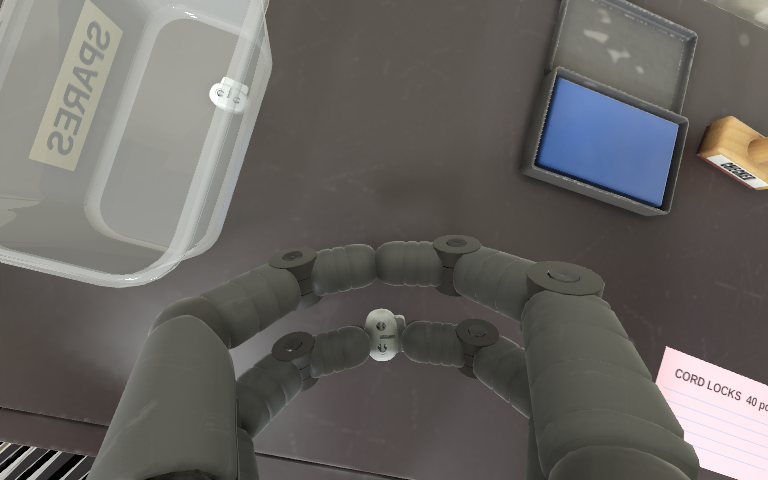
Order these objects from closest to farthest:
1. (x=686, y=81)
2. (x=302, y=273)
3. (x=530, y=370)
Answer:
(x=530, y=370) → (x=302, y=273) → (x=686, y=81)

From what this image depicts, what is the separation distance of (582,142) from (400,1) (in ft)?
0.509

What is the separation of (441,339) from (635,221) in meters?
0.206

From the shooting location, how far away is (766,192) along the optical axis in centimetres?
24.6

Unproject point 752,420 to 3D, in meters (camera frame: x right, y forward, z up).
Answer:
(0.289, 0.238, -0.141)

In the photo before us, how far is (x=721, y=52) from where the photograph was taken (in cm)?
24.3

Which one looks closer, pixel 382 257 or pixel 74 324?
pixel 382 257

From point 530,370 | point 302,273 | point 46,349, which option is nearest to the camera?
point 530,370

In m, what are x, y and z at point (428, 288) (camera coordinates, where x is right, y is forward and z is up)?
(0.030, 0.202, -0.032)

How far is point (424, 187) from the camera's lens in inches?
8.01

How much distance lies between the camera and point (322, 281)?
100 mm

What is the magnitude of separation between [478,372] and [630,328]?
189mm

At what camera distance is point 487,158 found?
0.691 feet

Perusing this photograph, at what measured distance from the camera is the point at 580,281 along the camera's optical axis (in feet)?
0.246

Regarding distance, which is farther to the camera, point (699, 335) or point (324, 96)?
point (699, 335)

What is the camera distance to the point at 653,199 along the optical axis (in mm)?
214

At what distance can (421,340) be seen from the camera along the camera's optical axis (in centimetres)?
11.7

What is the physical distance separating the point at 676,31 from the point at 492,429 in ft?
1.062

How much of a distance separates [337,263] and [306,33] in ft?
0.562

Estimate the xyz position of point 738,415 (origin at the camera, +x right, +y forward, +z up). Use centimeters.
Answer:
(27.6, 23.6, -13.6)

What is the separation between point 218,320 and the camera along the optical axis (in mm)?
77

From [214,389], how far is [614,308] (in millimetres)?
262
